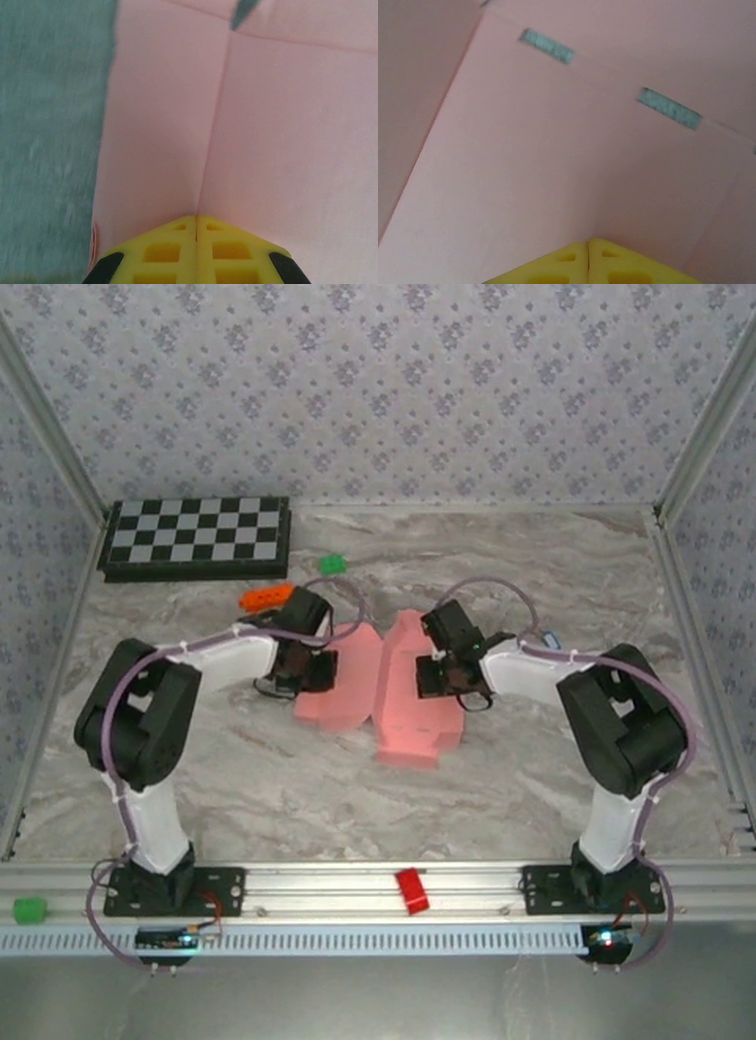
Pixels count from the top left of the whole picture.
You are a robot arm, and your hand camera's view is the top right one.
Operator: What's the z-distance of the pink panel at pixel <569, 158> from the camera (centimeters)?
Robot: The camera sees the pink panel at pixel <569, 158> at a depth of 9.5 centimeters.
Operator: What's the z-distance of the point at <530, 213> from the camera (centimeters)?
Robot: The camera sees the point at <530, 213> at a depth of 9.9 centimeters.
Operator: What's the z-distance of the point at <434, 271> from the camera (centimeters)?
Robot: The camera sees the point at <434, 271> at a depth of 11.2 centimeters.
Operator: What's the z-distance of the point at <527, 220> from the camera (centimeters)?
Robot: The camera sees the point at <527, 220> at a depth of 10.0 centimeters.
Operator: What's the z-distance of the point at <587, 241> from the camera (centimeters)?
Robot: The camera sees the point at <587, 241> at a depth of 9.0 centimeters.
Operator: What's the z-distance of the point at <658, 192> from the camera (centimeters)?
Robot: The camera sees the point at <658, 192> at a depth of 8.7 centimeters.
